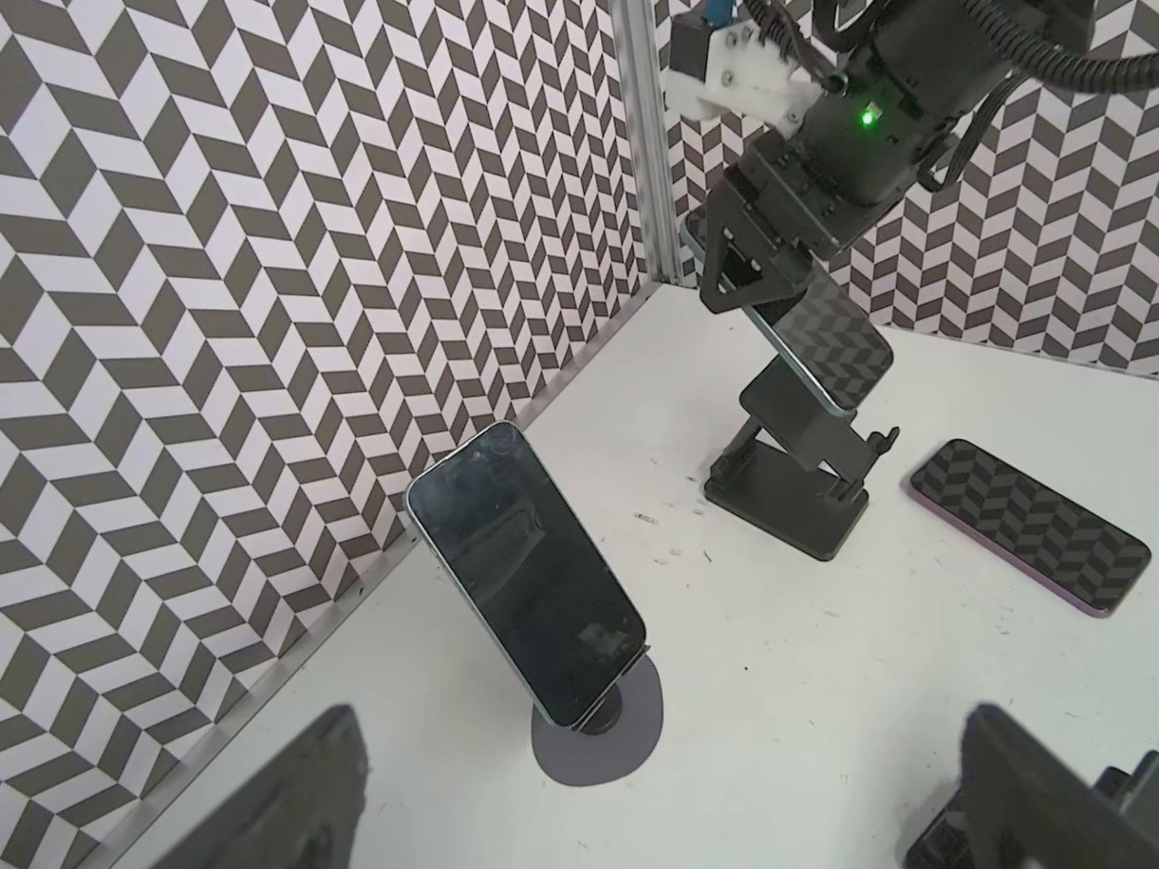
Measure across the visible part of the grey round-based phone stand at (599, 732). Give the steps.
Real size ≈ 8.0 cm
Edge pixels: (538, 761), (662, 704)
Apparent size = √((662 - 538)² + (761 - 704)²) = 136 px
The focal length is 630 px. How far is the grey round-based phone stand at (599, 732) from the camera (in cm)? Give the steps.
Distance from the camera = focal length · real size / apparent size = 630 · 8.0 / 136 = 37.1 cm
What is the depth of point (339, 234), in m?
0.458
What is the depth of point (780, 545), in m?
0.477
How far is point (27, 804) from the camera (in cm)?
36.2
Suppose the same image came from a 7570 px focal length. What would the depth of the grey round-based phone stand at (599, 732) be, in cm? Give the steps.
Distance from the camera = focal length · real size / apparent size = 7570 · 8.0 / 136 = 445.3 cm
